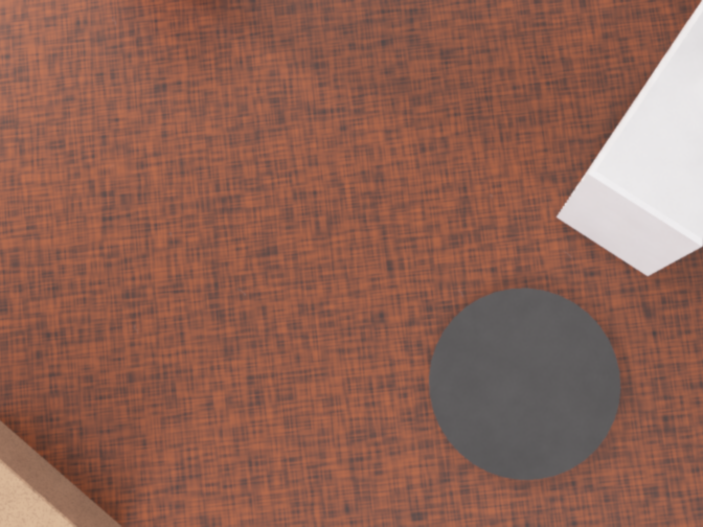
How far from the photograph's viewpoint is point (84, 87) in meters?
0.509

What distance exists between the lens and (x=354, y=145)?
0.491 m

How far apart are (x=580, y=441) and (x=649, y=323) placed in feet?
0.230

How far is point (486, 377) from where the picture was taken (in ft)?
1.524

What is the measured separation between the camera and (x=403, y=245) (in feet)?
1.581

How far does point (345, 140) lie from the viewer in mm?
492

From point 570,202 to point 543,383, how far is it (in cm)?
9.4

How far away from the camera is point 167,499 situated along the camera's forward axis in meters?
0.473

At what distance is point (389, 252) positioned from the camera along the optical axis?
1.581ft

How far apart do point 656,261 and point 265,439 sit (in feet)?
0.699

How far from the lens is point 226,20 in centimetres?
50.7

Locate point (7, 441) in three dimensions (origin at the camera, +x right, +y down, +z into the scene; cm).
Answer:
(-17.1, 8.9, 46.6)

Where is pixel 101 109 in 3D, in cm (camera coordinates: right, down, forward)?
(-13.5, -8.4, 50.6)

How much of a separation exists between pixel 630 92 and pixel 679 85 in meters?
0.104

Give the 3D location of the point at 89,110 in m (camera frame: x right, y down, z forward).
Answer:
(-0.142, -0.083, 0.506)

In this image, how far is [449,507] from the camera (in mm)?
461
